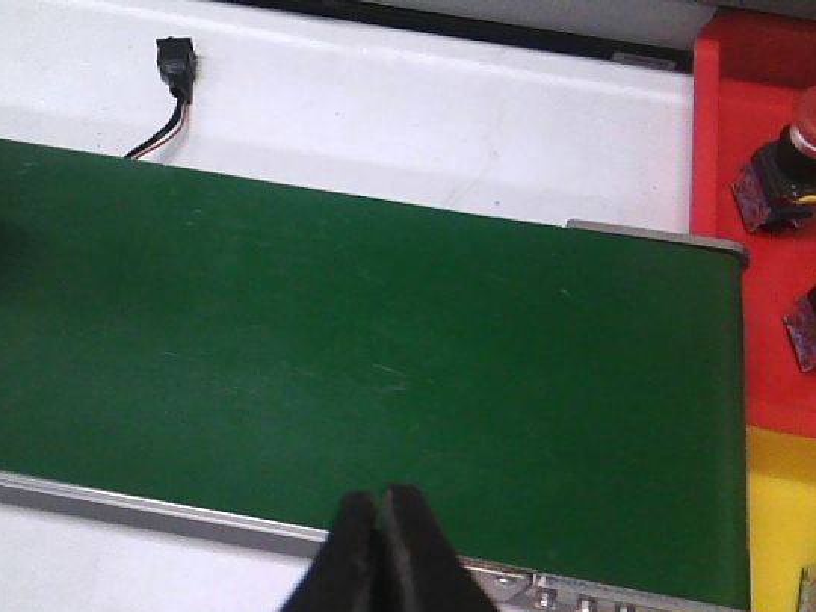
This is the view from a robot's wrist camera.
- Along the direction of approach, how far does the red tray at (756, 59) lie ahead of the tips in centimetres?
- Around 36.8 cm to go.
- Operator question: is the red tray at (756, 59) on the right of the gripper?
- Yes.
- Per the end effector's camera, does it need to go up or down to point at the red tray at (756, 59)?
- Move up in the image.
